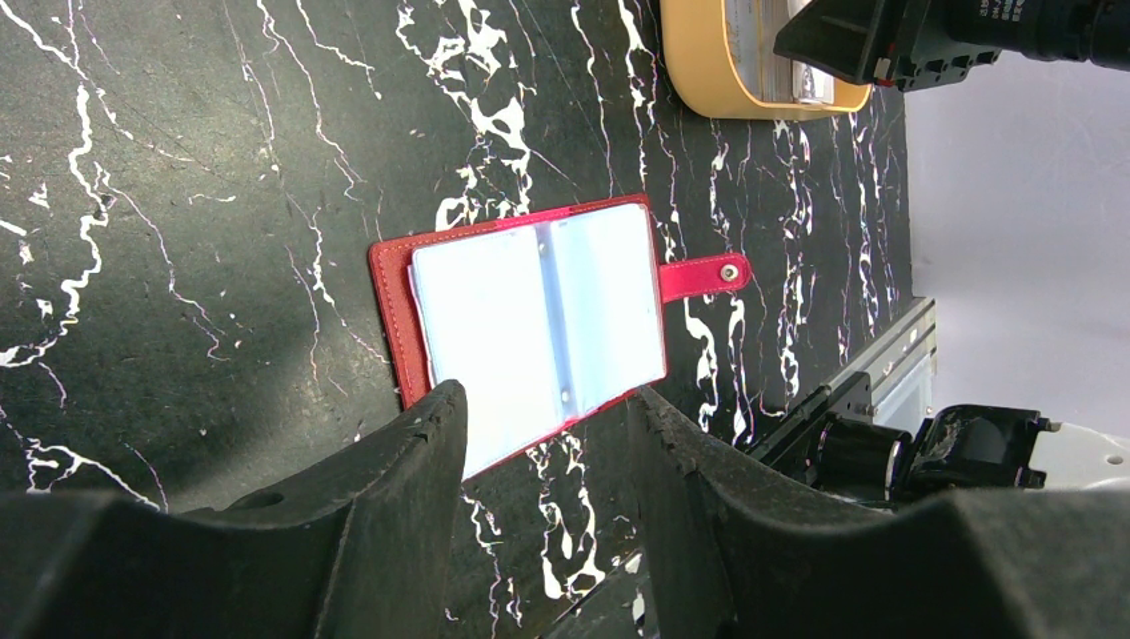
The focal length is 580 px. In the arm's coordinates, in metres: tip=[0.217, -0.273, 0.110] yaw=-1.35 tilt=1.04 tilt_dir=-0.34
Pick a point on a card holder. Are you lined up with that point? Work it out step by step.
Card holder: at (533, 326)
Where the gripper would land if it went straight down: (379, 360)
Error right in the image ≈ 0.069 m
Error up in the image ≈ 0.010 m
Image right, in the arm's axes = (cos(yaw), sin(yaw)) = (cos(-1.35), sin(-1.35)) = (0.219, -0.976)
Image up, in the arm's axes = (-sin(yaw), cos(yaw)) = (0.976, 0.219)
Move = error right × image right + error up × image up = 0.069 × (0.219, -0.976) + 0.010 × (0.976, 0.219) = (0.025, -0.065) m
New position = tip + move = (0.217, -0.273) + (0.025, -0.065) = (0.242, -0.338) m
Distance to move = √(0.025² + (-0.065)²) = 0.070 m
Lined up (within 0.02 m)? 0.070 ≥ 0.02, so no
